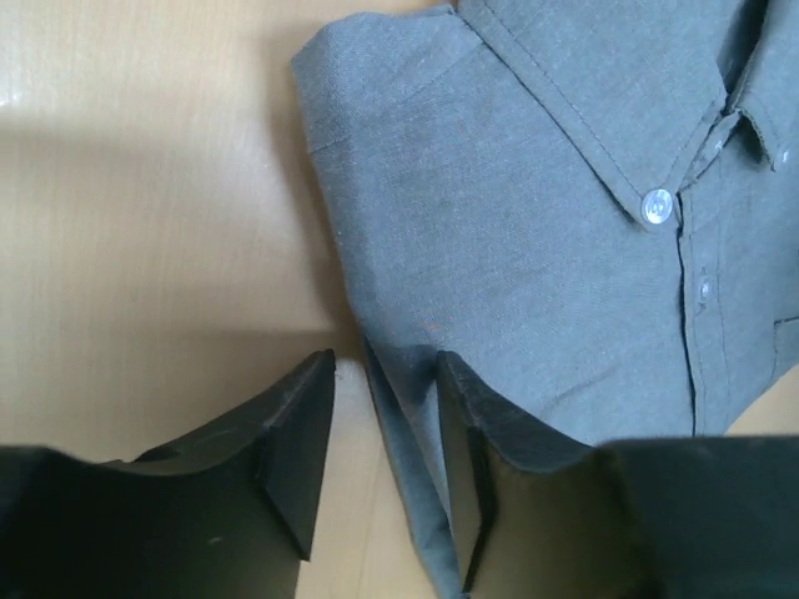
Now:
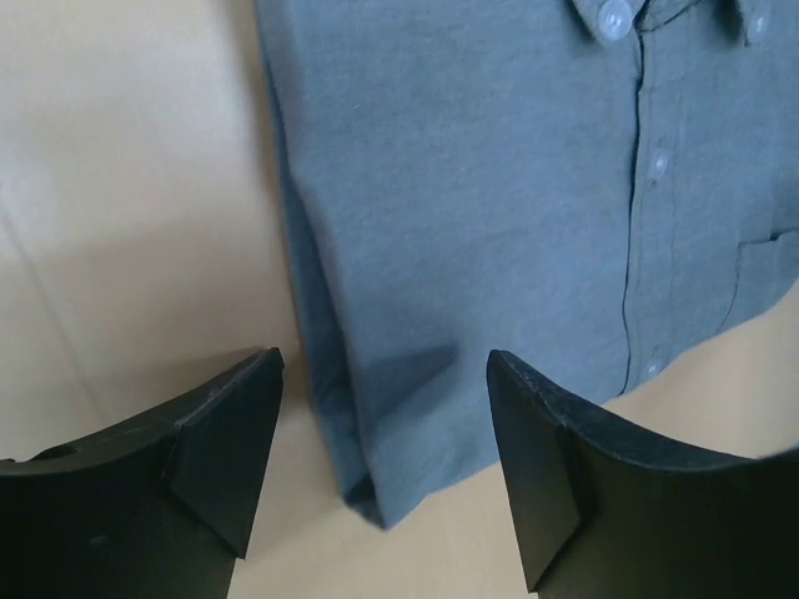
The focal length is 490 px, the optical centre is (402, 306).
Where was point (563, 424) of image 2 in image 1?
on the gripper
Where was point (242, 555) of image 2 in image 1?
on the gripper
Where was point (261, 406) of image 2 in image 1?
on the gripper
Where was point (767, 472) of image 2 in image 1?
on the gripper
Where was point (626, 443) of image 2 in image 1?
on the gripper
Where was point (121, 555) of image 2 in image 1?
on the gripper
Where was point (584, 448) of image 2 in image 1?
on the gripper
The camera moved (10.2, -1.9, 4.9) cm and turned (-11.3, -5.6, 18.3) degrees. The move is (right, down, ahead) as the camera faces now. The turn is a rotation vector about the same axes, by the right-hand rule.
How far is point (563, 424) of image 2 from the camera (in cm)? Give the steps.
In image 1: it moves with the camera, so can't triangulate
Depth ≈ 8.6 cm
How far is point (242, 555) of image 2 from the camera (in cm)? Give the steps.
In image 1: it moves with the camera, so can't triangulate
Depth ≈ 11.6 cm
